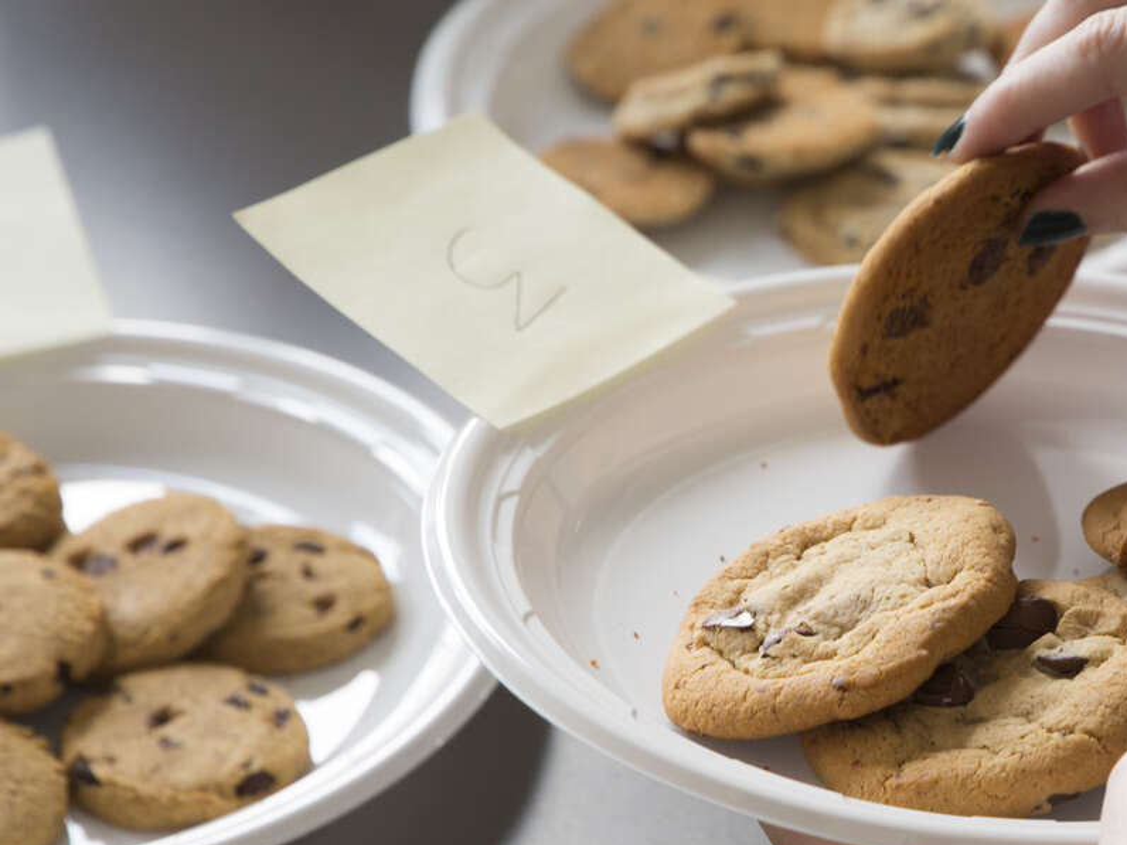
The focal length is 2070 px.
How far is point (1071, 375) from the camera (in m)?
0.392
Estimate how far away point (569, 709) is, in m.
0.297
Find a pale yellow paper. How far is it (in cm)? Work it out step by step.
Location: (483, 269)
Edge pixels: (237, 214), (687, 333)
Size in the image = sqrt((687 - 237)^2 + (333 - 214)^2) = 465 px
Actual size ≈ 9.0 cm
Depth = focal length * actual size / size in the image = 2070 * 9.0 / 465 = 40.1 cm
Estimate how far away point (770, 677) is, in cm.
30.7
